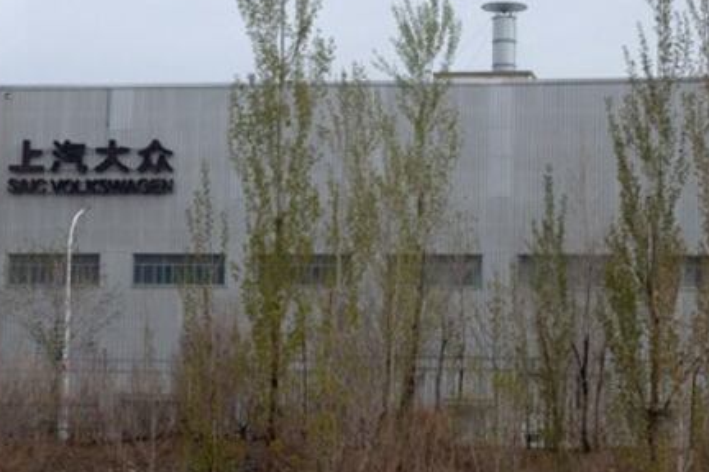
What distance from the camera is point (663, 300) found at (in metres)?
16.5

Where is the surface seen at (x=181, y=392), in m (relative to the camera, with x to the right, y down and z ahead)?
(-2.51, 2.28, 23.51)

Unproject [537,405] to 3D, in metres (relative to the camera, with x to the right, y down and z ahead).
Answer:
(2.67, 2.48, 23.30)

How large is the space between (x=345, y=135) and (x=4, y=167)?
15.2 metres

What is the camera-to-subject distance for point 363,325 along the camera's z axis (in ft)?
62.3

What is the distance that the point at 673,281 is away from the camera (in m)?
16.7

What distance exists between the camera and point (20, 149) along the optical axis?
3503 cm

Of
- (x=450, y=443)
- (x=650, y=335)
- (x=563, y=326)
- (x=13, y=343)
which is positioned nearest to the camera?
(x=650, y=335)

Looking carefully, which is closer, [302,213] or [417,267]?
[302,213]

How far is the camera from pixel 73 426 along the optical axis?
29572 mm

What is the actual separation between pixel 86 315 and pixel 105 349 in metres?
0.82

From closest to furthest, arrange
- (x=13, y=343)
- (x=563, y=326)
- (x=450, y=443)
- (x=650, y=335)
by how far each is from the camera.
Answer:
(x=650, y=335)
(x=450, y=443)
(x=563, y=326)
(x=13, y=343)

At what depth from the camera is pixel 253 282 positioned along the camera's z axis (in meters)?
17.6

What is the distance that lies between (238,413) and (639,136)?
7.01 meters

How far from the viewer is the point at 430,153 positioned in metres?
24.5

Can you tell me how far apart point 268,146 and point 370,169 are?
3.19 meters

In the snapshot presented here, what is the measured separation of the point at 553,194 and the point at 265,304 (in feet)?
47.0

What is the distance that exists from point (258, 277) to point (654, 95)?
4697 mm

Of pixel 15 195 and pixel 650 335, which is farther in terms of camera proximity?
pixel 15 195

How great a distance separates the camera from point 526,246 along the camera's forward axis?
31032 mm

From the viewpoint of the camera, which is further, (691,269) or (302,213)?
(691,269)

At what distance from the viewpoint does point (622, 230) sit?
17.5 meters

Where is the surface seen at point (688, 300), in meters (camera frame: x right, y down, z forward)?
(5.87, 1.14, 27.90)
